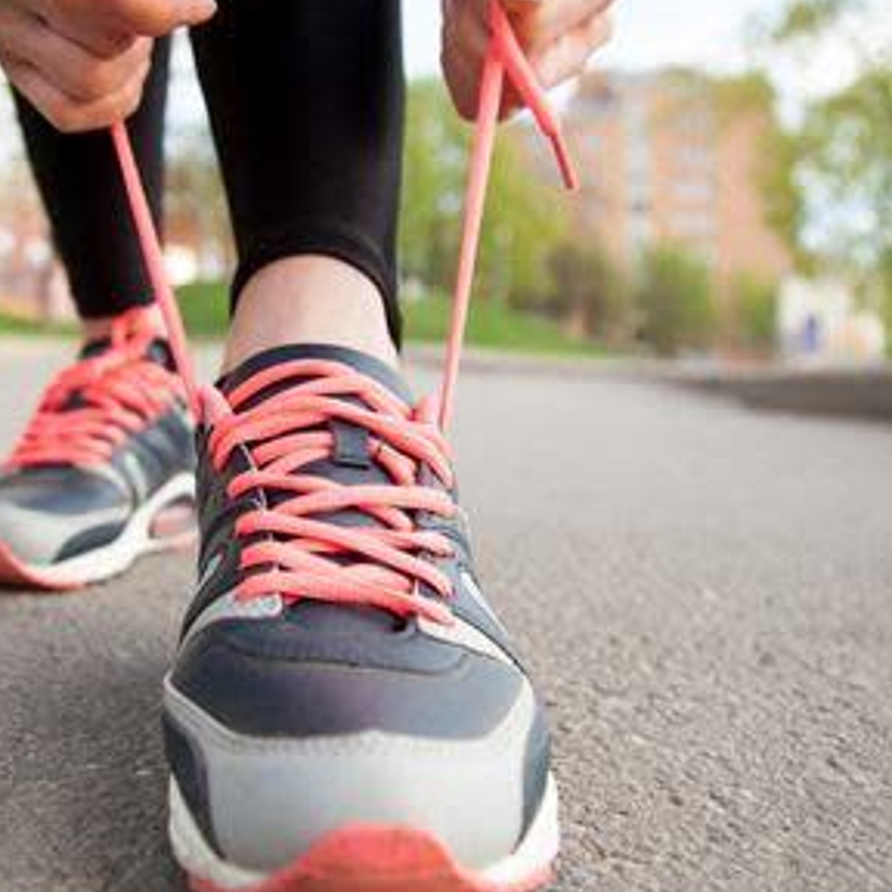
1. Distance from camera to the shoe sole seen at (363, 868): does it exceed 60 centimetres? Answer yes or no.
no
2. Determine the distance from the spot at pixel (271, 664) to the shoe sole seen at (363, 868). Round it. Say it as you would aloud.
seven centimetres
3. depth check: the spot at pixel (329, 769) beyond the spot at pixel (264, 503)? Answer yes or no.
no
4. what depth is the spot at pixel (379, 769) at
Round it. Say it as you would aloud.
thirty-seven centimetres
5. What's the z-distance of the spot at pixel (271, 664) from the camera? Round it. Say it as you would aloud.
forty centimetres
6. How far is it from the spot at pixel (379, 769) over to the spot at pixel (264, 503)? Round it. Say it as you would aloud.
twelve centimetres
